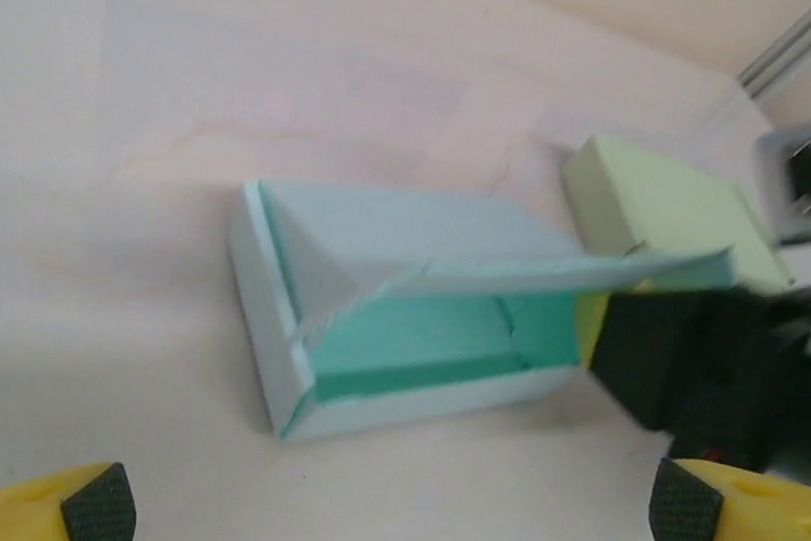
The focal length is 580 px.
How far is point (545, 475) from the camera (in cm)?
28.3
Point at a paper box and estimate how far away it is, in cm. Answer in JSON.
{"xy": [401, 290], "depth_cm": 18.5}
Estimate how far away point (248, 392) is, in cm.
24.4
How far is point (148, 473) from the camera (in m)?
0.21
